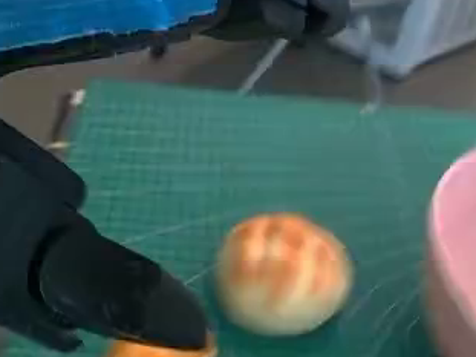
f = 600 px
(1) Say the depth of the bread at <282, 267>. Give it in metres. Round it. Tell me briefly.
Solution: Its depth is about 0.33 m.
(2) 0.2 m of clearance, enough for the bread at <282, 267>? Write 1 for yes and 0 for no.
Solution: 1
